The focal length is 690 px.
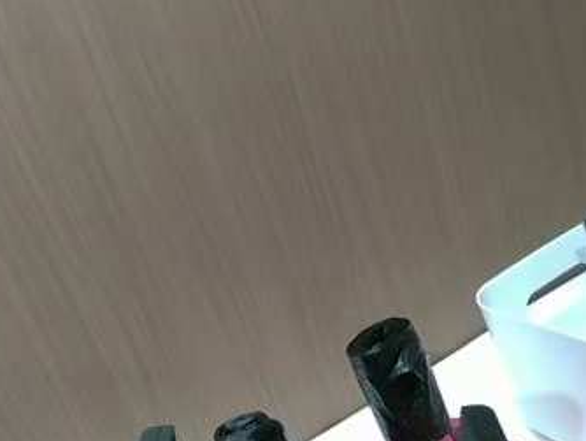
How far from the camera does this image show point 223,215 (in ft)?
1.81

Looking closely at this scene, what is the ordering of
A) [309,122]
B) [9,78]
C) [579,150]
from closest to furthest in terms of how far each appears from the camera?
1. [9,78]
2. [309,122]
3. [579,150]

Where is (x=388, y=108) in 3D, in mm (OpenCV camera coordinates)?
(83, -98, 605)

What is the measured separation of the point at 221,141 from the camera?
0.54 metres

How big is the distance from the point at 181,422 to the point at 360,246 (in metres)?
0.21

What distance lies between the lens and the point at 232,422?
0.37 m

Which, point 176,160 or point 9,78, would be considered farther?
point 176,160

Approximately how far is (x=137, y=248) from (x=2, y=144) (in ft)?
0.40

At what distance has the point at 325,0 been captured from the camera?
1.851 feet

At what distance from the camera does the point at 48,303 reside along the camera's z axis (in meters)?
0.50

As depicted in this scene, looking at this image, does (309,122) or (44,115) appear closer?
(44,115)

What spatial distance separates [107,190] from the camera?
51.0 cm

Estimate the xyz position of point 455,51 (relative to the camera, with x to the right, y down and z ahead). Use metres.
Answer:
(0.147, -0.153, 0.627)

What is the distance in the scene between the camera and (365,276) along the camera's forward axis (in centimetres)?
62.0

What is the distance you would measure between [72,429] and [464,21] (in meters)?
0.48

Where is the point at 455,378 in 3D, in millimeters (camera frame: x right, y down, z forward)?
(149, 145, 637)

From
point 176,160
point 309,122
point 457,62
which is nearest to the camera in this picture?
point 176,160

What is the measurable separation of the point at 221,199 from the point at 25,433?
0.23 m

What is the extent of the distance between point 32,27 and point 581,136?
1.755 feet

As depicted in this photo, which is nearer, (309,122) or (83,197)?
(83,197)

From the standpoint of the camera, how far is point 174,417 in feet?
1.83

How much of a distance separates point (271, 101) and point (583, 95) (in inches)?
13.70

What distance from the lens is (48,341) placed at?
0.51 m
